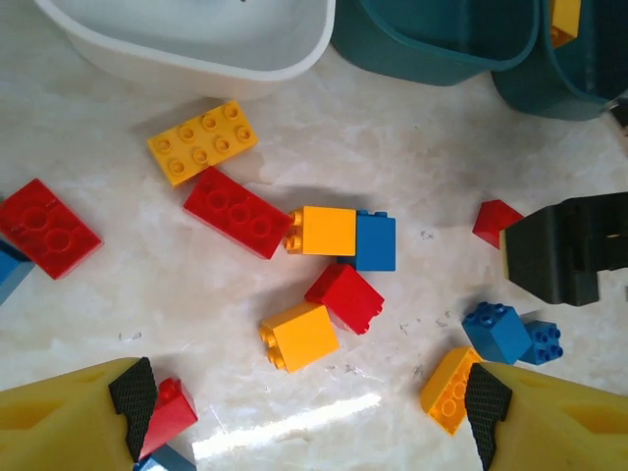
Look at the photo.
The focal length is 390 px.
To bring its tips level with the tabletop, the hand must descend 17.8 cm.
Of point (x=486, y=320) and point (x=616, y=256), point (x=486, y=320) is lower.
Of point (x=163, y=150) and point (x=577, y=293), point (x=163, y=150) is lower.
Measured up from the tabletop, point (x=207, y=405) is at 0.0 cm.
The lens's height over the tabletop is 26.7 cm.
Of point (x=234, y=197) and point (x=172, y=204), point (x=172, y=204) is lower.
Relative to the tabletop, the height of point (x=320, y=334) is 3.2 cm.
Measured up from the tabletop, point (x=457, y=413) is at 2.2 cm.
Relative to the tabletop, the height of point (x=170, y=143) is 2.2 cm.
